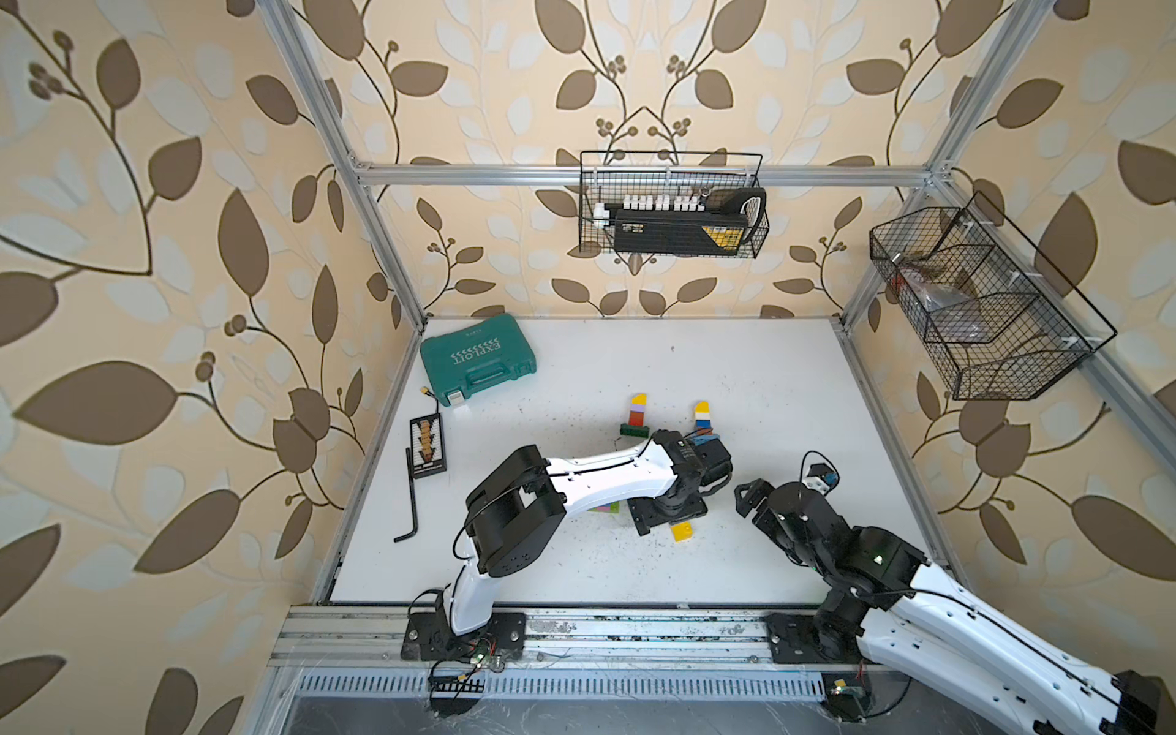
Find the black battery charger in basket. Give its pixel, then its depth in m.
(723, 222), 0.828 m
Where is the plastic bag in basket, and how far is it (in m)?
(933, 295), 0.742 m
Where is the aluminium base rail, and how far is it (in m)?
(335, 652), 0.748 m
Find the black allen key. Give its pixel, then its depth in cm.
(408, 453), 95.9 cm
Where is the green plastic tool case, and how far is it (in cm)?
(459, 362), 107.1 cm
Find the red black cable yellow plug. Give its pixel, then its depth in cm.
(424, 389), 107.7 cm
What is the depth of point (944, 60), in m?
0.786
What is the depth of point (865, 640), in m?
0.618
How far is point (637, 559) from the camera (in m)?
0.841
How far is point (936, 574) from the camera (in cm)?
51.8
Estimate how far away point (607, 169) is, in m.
0.915
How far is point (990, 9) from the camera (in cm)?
73.4
